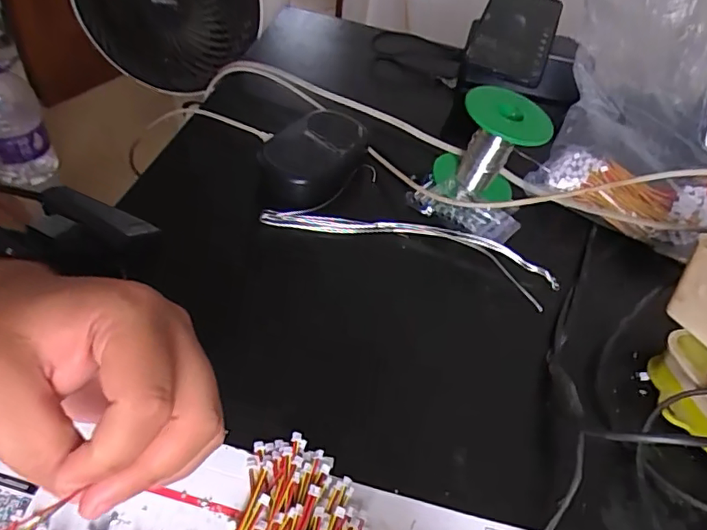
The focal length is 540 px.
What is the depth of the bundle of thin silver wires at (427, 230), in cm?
39.6
